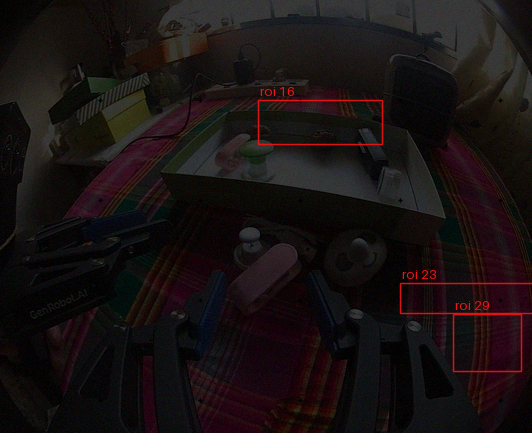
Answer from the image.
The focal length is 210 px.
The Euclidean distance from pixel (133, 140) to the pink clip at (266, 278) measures 44.0 cm.
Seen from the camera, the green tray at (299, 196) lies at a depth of 13.8 cm.
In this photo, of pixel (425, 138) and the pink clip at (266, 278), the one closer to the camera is the pink clip at (266, 278).
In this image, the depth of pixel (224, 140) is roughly 26.1 cm.
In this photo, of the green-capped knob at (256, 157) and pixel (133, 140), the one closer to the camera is the green-capped knob at (256, 157).
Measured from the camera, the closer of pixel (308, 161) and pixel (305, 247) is pixel (305, 247).
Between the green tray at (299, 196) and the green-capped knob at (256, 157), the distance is 6.2 cm.
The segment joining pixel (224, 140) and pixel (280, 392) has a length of 27.8 cm.
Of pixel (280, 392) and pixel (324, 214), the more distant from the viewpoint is pixel (324, 214).
